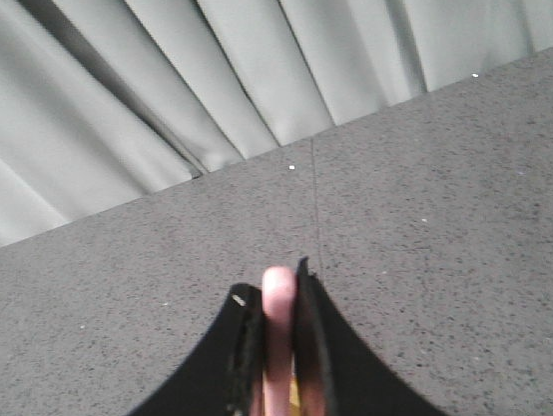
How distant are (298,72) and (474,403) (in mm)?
359

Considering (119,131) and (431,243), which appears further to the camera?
(119,131)

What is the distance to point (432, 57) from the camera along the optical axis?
1.694 ft

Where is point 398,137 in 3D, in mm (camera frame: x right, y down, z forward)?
(125, -72, 504)

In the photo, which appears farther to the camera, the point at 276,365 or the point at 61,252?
the point at 61,252

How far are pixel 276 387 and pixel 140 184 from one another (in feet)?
1.840

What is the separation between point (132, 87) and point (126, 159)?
0.119 meters

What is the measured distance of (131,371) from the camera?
421 mm

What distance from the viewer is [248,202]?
1.745ft

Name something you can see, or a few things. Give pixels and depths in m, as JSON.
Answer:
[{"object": "chopstick", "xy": [277, 340], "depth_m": 0.108}]

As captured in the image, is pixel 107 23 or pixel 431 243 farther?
pixel 107 23

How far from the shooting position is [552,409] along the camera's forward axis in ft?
0.892

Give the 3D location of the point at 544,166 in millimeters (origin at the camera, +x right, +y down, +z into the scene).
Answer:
(213, -33, 397)

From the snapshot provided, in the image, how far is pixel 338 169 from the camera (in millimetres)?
508

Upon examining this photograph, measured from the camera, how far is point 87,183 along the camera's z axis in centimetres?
63.1

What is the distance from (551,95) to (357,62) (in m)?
0.187

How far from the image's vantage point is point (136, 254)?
547mm

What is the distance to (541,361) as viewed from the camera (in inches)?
11.49
